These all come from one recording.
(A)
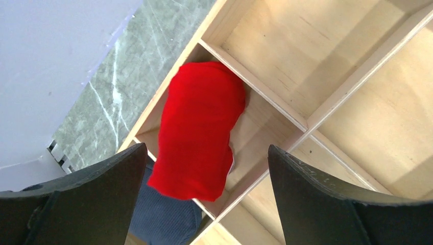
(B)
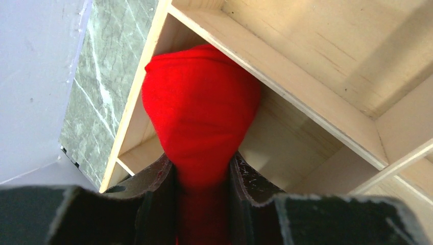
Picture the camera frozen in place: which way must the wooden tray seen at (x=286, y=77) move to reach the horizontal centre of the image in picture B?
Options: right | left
left

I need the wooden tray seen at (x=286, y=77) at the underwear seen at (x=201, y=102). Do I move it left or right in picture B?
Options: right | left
left

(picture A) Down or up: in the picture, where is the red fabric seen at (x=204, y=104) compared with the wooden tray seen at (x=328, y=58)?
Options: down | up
down

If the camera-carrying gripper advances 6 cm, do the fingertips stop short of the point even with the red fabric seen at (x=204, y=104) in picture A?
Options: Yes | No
No

